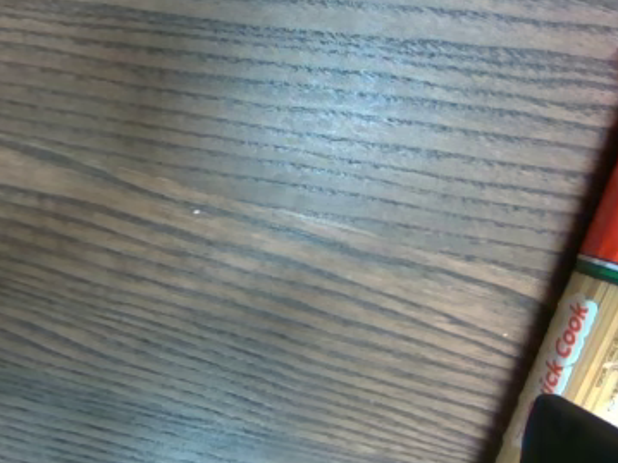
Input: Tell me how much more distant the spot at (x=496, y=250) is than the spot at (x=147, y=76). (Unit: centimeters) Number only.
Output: 3.0
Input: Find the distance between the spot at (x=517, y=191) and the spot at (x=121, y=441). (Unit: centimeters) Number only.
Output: 15.4
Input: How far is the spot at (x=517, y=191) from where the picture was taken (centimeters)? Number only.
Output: 19.4
